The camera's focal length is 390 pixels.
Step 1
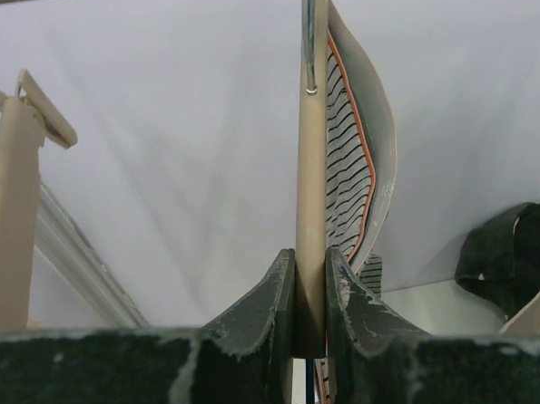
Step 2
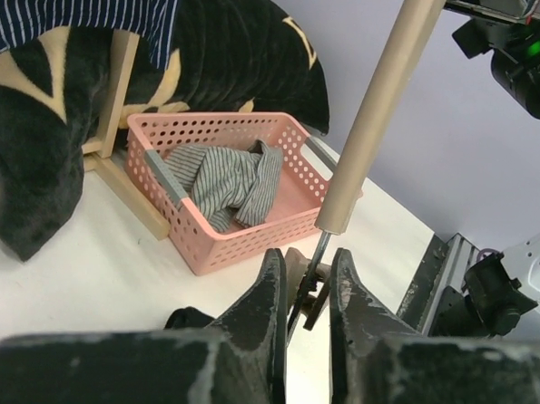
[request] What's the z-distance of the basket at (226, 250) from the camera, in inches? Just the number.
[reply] 18
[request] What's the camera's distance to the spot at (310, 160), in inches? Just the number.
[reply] 30
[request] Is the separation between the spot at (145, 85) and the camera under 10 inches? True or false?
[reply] False
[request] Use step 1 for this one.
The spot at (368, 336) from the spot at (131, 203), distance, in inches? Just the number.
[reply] 19
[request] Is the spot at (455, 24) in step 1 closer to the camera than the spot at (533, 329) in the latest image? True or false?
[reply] True
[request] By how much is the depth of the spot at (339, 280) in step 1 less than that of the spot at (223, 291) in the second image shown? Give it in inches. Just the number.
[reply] 14
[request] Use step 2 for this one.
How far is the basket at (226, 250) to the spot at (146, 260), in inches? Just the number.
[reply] 4
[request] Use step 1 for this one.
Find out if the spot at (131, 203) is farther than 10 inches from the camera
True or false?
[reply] True
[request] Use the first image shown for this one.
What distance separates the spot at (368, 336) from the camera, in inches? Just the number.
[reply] 3
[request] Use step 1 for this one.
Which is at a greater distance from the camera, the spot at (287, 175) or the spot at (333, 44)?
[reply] spot at (287, 175)
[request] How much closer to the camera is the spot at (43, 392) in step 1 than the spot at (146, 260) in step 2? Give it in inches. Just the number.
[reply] 17
